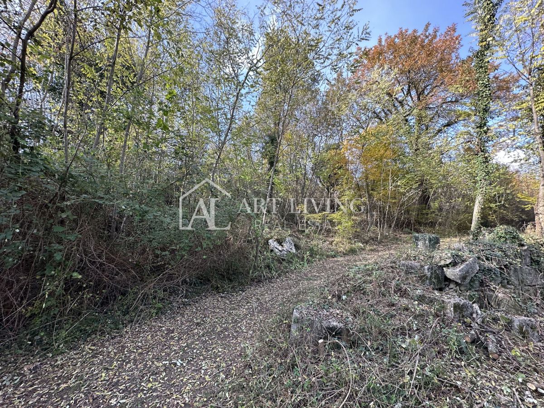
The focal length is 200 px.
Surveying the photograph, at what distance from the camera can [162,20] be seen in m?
2.02

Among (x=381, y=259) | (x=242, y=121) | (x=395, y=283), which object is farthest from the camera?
(x=242, y=121)

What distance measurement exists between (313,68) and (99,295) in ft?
14.9

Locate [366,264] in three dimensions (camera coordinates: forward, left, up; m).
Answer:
(2.91, -1.40, -0.89)

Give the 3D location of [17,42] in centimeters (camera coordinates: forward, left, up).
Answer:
(173, 223, 141)

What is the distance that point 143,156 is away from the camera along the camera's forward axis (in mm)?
2658

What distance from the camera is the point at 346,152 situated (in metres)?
6.52

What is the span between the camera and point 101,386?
140 cm

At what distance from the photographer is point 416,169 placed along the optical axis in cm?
673

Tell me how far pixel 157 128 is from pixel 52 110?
1297 mm

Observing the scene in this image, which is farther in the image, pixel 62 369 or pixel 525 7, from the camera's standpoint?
pixel 525 7

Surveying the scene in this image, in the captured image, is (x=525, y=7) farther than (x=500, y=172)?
No

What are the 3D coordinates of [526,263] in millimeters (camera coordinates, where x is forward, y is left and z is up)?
(2875, -3711, -862)

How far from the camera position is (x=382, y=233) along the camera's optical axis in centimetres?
689

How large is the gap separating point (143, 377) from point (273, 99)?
4488mm

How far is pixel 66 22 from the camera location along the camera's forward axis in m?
2.07

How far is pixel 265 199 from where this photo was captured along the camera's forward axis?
4.67m

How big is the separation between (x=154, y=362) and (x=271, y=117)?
4550 mm

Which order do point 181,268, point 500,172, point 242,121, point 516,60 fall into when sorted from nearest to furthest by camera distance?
point 181,268
point 242,121
point 516,60
point 500,172

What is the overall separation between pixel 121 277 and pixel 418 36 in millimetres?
13413

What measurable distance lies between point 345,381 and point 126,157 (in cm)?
350

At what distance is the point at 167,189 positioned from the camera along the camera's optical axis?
8.36ft

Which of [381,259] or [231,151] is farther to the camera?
[231,151]
